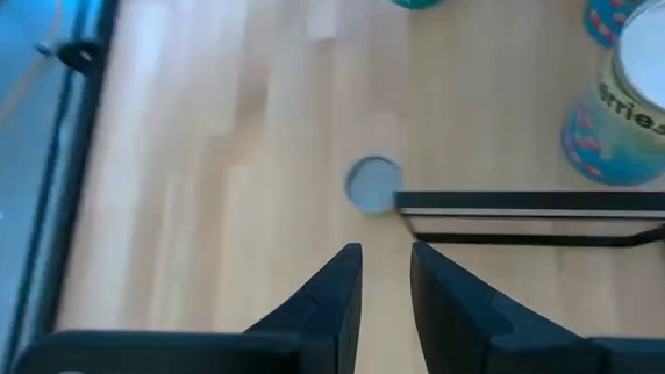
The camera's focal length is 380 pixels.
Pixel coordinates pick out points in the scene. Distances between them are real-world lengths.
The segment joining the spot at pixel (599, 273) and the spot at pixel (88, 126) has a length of 0.706 metres.
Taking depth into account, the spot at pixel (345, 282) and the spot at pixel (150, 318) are 0.486 metres apart.
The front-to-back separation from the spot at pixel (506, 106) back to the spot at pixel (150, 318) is 0.211 metres.
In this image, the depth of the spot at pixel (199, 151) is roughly 0.529 metres.
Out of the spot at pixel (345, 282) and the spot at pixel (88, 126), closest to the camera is the spot at pixel (345, 282).
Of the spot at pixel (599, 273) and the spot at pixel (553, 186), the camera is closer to the spot at pixel (553, 186).
